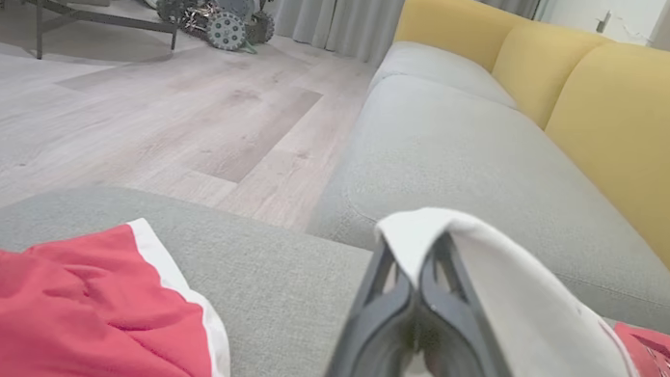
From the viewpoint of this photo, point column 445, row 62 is 211 centimeters away.
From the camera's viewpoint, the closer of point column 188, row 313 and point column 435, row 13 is point column 188, row 313.
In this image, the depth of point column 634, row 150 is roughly 95 centimeters.
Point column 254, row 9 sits 293 centimeters from the camera.
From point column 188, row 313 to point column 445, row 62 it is 201 centimeters.
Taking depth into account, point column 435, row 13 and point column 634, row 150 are 191 centimeters apart.
